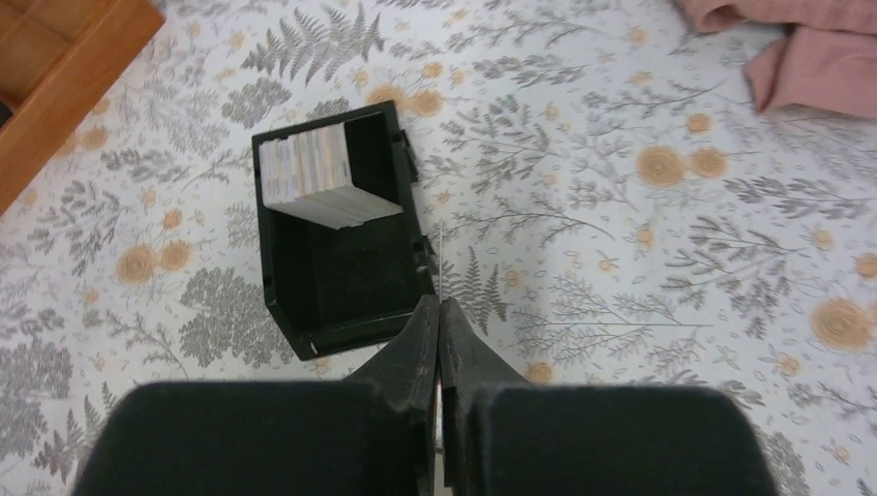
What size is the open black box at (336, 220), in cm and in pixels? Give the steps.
Actual size ~ 18.2 cm
Edges: (314, 120), (365, 346)
Size in the image = sqrt((365 - 314)**2 + (346 - 120)**2) = 232 px
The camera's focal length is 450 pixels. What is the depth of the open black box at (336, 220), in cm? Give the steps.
Distance = focal length * actual size / size in the image = 450 * 18.2 / 232 = 35.3 cm
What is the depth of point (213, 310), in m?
0.405
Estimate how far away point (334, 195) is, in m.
0.344
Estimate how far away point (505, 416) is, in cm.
3.2
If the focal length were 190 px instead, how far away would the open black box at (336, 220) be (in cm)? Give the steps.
Distance = focal length * actual size / size in the image = 190 * 18.2 / 232 = 14.9 cm
